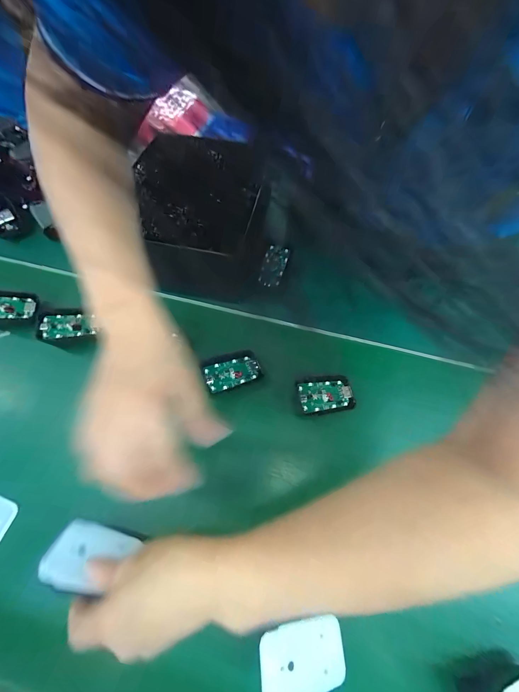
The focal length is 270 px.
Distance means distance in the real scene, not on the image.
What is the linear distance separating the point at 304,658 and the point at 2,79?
945 mm

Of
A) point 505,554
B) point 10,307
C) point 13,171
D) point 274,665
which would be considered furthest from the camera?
point 13,171

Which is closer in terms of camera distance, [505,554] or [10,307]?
[505,554]

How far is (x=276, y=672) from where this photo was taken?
202 mm

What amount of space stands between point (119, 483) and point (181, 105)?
339 millimetres

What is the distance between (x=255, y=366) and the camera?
32.5cm

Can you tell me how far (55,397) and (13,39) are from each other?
2.194 ft

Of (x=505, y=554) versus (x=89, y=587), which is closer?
(x=505, y=554)

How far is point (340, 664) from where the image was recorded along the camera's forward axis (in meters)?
0.213

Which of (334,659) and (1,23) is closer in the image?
(334,659)

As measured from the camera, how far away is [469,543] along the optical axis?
136mm

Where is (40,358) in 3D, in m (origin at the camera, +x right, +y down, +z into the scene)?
(-0.294, 0.017, 0.366)

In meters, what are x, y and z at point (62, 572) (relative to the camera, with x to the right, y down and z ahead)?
(-0.155, 0.178, 0.214)

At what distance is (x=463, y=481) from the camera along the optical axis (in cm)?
14.8

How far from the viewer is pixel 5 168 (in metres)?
0.417

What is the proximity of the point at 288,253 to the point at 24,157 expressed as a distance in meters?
0.433

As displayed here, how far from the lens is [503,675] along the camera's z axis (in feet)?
0.696

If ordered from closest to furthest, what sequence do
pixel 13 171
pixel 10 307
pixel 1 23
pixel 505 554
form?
pixel 505 554
pixel 10 307
pixel 13 171
pixel 1 23

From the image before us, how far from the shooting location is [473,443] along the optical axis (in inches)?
6.17

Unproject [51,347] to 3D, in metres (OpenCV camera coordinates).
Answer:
(-0.286, 0.002, 0.374)

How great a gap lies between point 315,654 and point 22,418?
1.275 feet

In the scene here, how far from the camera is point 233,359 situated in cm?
32.4

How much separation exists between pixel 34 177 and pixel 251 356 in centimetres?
44.8
